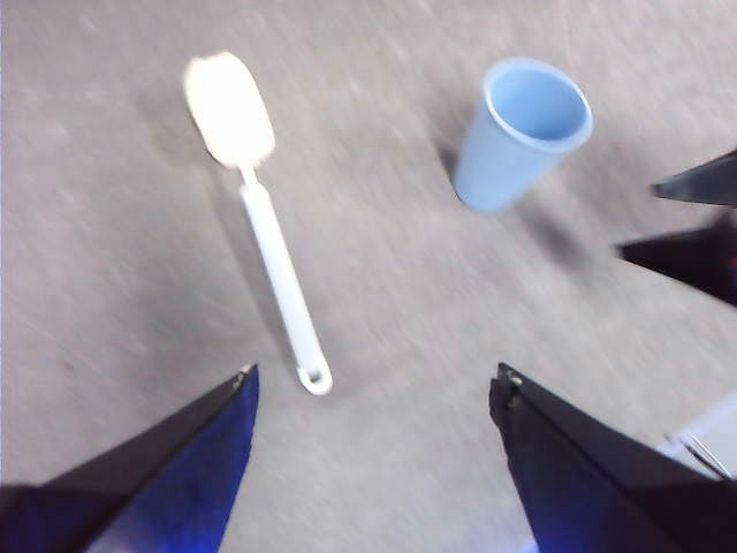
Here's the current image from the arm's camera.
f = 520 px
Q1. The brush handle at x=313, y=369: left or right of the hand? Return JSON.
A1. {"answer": "left"}

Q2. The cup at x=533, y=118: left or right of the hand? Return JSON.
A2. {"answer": "right"}

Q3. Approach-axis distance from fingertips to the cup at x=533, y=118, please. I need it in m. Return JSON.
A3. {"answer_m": 0.34}

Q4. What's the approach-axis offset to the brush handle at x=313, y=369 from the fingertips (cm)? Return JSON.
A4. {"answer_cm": 20}

